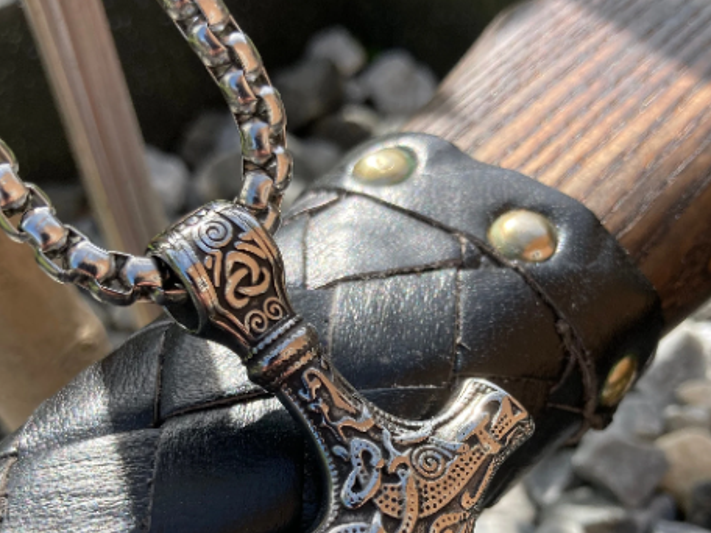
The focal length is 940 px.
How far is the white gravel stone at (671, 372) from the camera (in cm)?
22.8
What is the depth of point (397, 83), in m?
0.314
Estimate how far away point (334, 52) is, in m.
0.334
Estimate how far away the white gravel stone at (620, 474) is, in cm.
19.8
